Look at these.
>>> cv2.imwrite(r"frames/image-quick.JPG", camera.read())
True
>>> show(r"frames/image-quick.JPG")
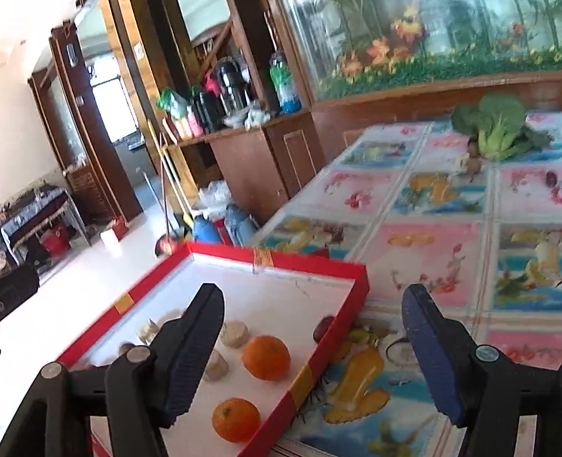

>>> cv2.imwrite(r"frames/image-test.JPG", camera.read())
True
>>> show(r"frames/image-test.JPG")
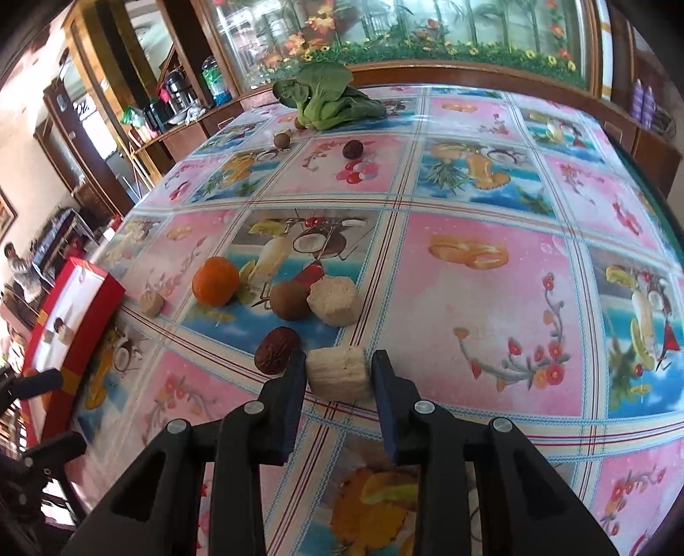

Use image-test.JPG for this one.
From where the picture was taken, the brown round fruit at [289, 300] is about 5.4 inches away.
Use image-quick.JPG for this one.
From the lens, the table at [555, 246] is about 8.9 inches away.
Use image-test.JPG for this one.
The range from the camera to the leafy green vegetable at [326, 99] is 10.8 inches.
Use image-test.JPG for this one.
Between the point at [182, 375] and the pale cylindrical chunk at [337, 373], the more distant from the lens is the point at [182, 375].
